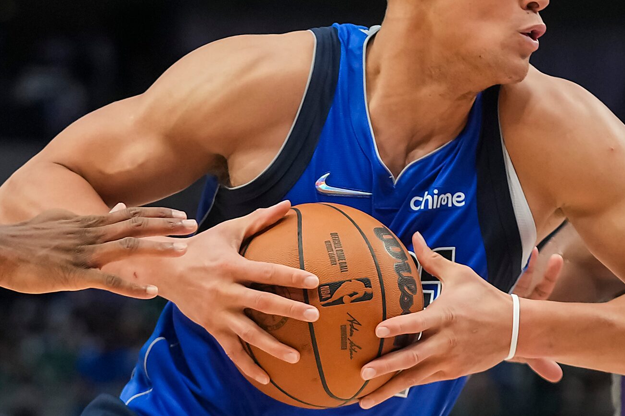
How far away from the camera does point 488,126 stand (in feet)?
10.7

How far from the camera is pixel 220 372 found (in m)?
3.22

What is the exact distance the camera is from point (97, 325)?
48.7 ft

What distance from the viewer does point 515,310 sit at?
2800 millimetres

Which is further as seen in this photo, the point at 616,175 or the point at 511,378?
the point at 511,378

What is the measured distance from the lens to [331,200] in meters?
3.19

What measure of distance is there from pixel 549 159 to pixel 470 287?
525 mm

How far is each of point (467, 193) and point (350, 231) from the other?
46 centimetres

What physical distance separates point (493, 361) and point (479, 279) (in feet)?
0.56

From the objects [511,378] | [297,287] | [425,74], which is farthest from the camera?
[511,378]

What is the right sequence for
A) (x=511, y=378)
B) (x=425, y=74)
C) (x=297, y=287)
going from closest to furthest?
(x=297, y=287), (x=425, y=74), (x=511, y=378)

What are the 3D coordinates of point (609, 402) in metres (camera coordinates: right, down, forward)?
(2.94, 1.93, 13.62)

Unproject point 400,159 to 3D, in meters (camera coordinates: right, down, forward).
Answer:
(0.21, -0.11, 3.27)

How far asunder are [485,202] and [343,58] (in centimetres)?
50

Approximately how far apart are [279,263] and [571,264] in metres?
1.45

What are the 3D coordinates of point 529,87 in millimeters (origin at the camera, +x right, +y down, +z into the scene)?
(516, -287, 3281)

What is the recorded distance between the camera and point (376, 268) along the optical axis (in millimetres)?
2791

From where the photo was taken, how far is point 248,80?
10.5 ft

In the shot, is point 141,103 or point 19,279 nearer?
point 19,279

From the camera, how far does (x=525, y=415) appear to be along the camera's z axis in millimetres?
13007

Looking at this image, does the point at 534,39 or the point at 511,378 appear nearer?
the point at 534,39

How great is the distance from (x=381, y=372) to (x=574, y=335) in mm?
465

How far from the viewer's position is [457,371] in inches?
108
